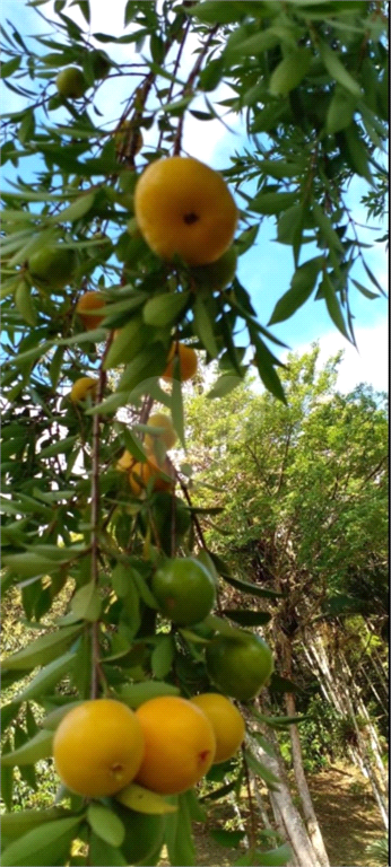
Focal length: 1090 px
What's the spatial distance between the fruit stem at (x=97, y=518) and the green fruit at (x=240, y=665)?
1: 11.0 centimetres
2: 18.4 centimetres
1
Given 30 centimetres, is the fruit stem at (x=97, y=518) nearer the camera than that?
1: Yes
2: No
2
In three-dimensional space, how far apart are the cluster of fruit at (x=146, y=743) and the spot at pixel (x=105, y=742)?
1: 1.7 centimetres
2: 2.4 centimetres
3: 3.4 centimetres
3
Could you estimate how far the green fruit at (x=240, y=665) is from the camera?
1: 87.2 centimetres
2: 58.4 centimetres
2
the camera and the cluster of fruit at (x=146, y=743) more than 20 centimetres apart?
1: Yes
2: No
1
What's the distance to the spot at pixel (x=171, y=264) from the camera position?
1: 119.7 centimetres
2: 175.3 centimetres
3: 81.8 centimetres
4: 55.9 centimetres
4
Say the depth of the spot at pixel (x=188, y=595).
1: 28.1 centimetres
2: 19.7 centimetres
3: 56.8 centimetres
4: 39.9 centimetres
3
The spot at pixel (x=120, y=727) is how far from the camera?
1: 19.2 centimetres
2: 77.7 centimetres
3: 48.7 centimetres
4: 30.5 centimetres
3
